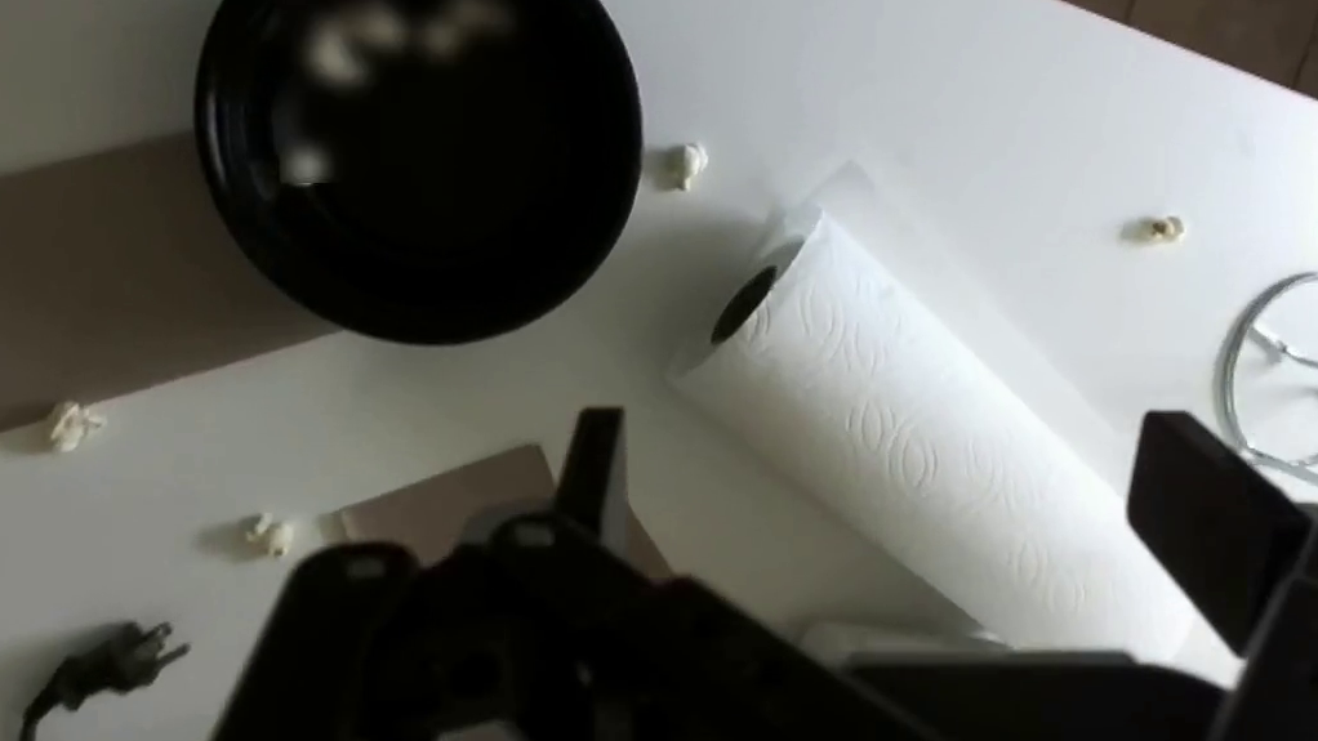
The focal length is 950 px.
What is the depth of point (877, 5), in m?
0.484
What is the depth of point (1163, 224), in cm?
54.1
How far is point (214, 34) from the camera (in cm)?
37.4
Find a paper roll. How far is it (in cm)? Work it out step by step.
Position in the image: (961, 456)
Opposite edges: (888, 552), (1015, 396)
Span in the image = sqrt((1015 - 888)^2 + (552 - 396)^2) = 201 px
True span ≈ 9.9 cm
Depth = focal length * true span / span in the image = 950 * 9.9 / 201 = 46.8 cm
